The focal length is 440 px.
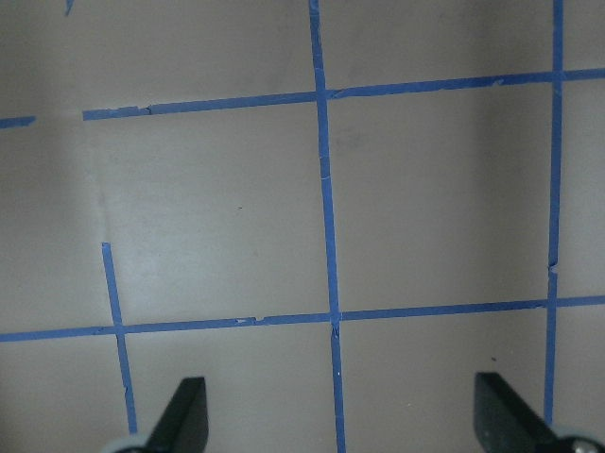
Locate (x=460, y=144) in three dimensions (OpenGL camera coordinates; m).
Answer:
(0.159, 0.082, -0.454)

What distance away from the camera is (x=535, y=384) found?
1.636ft

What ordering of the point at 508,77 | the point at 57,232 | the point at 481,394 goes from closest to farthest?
the point at 481,394 → the point at 508,77 → the point at 57,232

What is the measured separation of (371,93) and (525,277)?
0.852 ft

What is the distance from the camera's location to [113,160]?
46.6 centimetres

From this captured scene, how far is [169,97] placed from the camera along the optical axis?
0.453 meters

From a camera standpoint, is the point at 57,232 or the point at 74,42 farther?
the point at 57,232

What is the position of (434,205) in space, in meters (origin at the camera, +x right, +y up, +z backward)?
(0.135, 0.020, -0.466)

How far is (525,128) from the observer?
0.449 metres

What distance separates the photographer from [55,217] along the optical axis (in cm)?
47.9

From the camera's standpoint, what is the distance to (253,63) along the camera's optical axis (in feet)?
1.460

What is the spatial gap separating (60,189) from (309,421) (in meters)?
0.384

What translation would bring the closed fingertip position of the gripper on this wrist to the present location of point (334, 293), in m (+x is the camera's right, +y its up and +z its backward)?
(0.018, -0.018, -0.326)

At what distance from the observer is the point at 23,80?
1.491ft

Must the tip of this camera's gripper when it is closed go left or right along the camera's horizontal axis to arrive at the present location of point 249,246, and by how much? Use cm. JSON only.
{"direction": "left", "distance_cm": 7.5}

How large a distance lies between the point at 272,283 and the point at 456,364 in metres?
0.228

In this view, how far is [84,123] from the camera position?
46.0 cm

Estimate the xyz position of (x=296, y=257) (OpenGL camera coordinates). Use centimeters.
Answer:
(-1.3, -3.7, -48.0)

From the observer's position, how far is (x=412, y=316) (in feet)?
1.602

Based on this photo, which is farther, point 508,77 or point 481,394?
point 508,77

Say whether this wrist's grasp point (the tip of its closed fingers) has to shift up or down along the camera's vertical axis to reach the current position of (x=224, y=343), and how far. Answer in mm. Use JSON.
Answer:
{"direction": "down", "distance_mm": 78}

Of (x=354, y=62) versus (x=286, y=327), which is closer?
(x=354, y=62)

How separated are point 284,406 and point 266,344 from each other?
0.079m

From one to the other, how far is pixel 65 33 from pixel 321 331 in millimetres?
416

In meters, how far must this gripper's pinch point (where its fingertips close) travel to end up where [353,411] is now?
0.387

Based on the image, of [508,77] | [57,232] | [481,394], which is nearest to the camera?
[481,394]

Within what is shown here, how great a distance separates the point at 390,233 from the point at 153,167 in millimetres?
264
